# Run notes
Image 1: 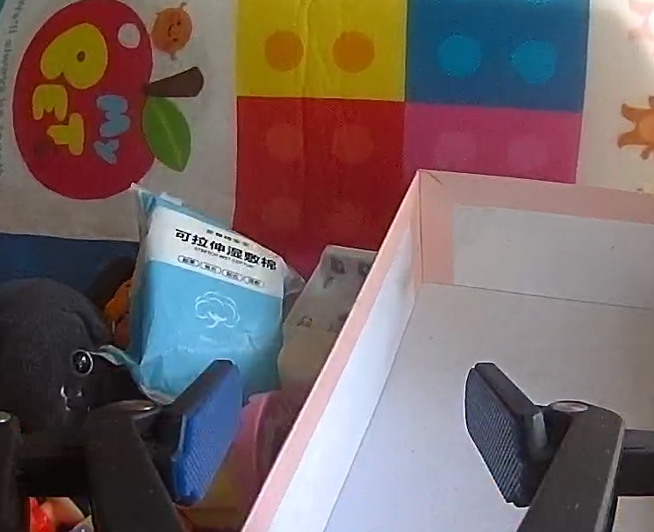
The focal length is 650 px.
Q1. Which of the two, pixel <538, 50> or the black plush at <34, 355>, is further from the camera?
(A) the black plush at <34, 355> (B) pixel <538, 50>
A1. B

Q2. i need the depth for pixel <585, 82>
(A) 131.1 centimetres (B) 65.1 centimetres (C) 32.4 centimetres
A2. C

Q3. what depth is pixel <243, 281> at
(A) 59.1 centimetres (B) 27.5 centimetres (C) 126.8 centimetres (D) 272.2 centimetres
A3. B

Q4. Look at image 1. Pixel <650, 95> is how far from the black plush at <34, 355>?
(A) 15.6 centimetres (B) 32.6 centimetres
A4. B

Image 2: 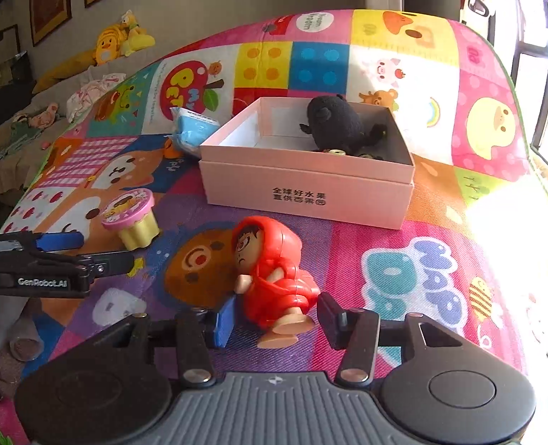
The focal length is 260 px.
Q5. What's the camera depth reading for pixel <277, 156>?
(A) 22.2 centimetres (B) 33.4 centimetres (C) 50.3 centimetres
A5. A

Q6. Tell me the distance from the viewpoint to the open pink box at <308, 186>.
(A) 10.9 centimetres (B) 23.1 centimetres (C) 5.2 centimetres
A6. B

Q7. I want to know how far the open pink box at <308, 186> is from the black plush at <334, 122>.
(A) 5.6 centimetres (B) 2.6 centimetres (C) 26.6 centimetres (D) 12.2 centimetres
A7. D

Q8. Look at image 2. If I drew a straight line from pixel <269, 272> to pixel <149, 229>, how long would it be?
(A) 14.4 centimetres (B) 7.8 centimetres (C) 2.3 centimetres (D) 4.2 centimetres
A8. A

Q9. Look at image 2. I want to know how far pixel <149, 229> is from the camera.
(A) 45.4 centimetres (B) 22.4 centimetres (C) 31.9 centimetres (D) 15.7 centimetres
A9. B

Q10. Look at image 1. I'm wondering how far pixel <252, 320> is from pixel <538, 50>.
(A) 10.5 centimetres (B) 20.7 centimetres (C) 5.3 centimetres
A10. B

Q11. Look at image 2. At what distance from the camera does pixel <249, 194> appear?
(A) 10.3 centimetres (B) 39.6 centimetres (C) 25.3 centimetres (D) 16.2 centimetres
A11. C

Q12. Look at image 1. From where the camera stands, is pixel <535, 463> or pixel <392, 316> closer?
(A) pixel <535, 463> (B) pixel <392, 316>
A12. A

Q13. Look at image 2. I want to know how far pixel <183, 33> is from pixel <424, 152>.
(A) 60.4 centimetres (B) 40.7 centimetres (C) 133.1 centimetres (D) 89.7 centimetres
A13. C

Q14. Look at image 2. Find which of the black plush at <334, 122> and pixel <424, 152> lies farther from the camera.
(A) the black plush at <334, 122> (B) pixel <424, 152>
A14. B

